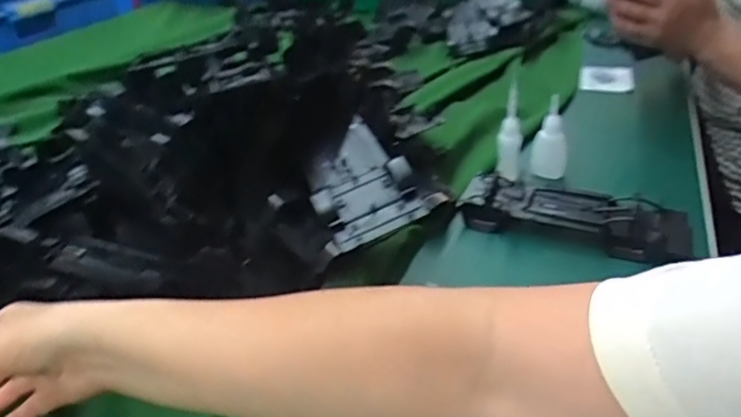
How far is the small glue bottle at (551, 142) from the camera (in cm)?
60.7
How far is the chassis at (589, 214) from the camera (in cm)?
53.4
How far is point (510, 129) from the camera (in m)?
0.59
